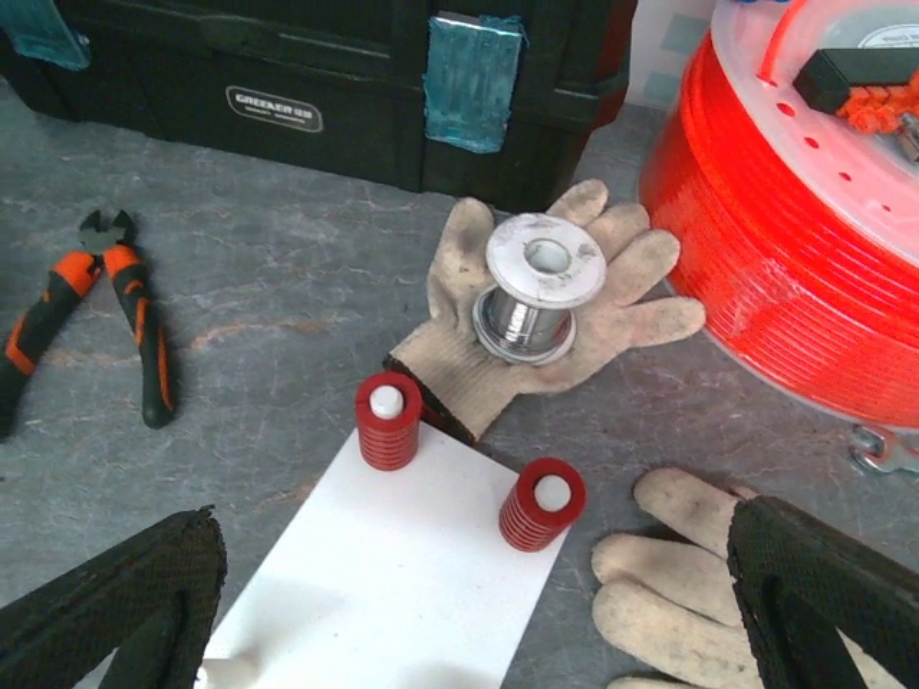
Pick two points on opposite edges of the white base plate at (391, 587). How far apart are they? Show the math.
Physical span ≈ 11.9 cm
Opposite edges: (288, 527), (515, 650)
Span in pixels = √((515 − 288)² + (650 − 527)²) = 258 px
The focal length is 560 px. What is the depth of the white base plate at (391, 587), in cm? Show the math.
Depth = focal length × physical span ÷ span in pixels = 560 × 11.9 ÷ 258 = 25.8 cm
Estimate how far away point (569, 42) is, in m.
0.267
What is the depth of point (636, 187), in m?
0.416
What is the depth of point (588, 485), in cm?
30.0
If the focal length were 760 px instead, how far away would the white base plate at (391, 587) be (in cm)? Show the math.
Depth = focal length × physical span ÷ span in pixels = 760 × 11.9 ÷ 258 = 35.1 cm
